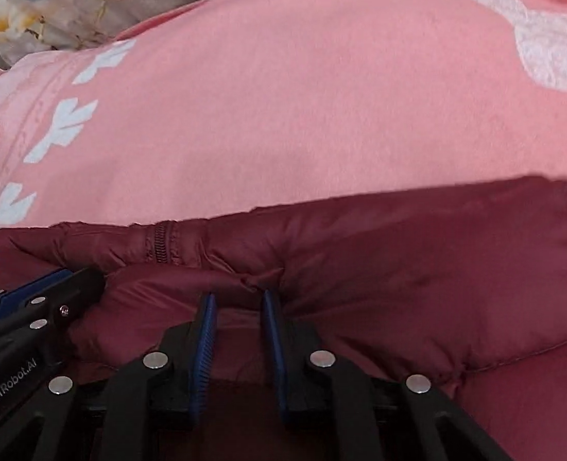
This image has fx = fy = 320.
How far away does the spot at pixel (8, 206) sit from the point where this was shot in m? Approximately 0.256 m.
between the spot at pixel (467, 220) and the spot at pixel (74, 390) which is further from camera The spot at pixel (467, 220).
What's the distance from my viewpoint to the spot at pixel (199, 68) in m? Approximately 0.292 m.
